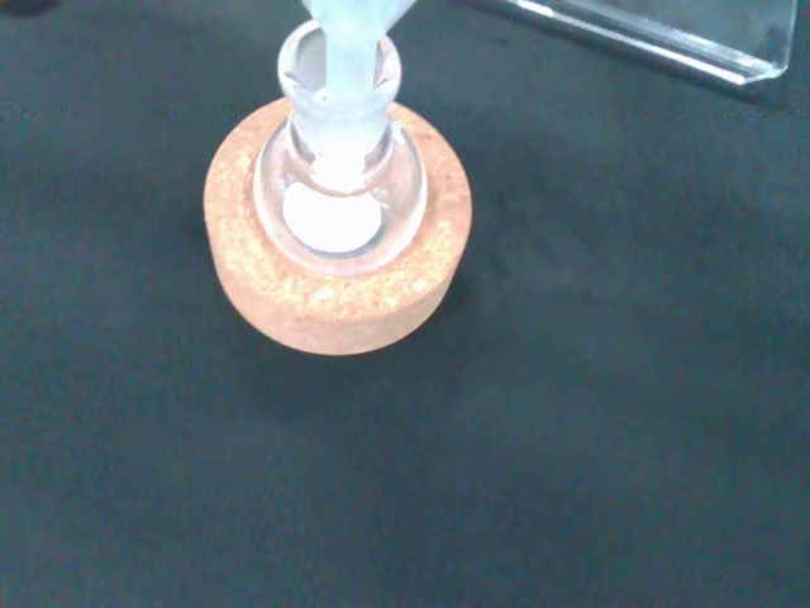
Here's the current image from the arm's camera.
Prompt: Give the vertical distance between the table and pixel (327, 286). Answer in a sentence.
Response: Measured up from the table, pixel (327, 286) is at 2.8 cm.

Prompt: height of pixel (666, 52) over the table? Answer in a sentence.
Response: Relative to the table, the height of pixel (666, 52) is 0.0 cm.

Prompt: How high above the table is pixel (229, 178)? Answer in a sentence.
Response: Relative to the table, the height of pixel (229, 178) is 2.9 cm.

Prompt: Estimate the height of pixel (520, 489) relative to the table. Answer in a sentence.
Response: Relative to the table, the height of pixel (520, 489) is 0.0 cm.

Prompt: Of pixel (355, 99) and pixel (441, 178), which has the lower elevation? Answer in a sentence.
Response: Of pixel (355, 99) and pixel (441, 178), pixel (441, 178) is lower.

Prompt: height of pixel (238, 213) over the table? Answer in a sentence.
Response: Measured up from the table, pixel (238, 213) is at 2.9 cm.

